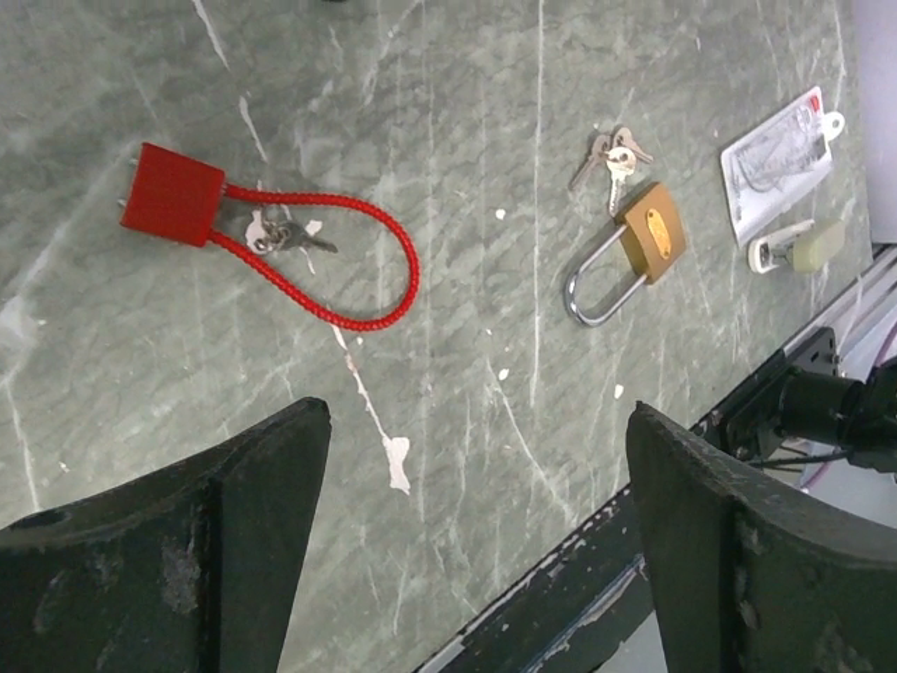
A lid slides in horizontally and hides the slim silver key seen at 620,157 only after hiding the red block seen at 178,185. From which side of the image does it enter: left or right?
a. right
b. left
b
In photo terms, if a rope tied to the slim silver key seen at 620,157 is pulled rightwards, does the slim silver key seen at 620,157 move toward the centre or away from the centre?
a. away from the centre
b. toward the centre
a
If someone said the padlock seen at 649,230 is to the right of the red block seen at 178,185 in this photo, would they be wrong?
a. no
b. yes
a
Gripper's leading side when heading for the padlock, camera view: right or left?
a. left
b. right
b
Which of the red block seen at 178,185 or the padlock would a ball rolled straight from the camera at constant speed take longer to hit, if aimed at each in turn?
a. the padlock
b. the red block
a
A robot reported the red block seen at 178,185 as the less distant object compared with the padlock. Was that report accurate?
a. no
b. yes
b
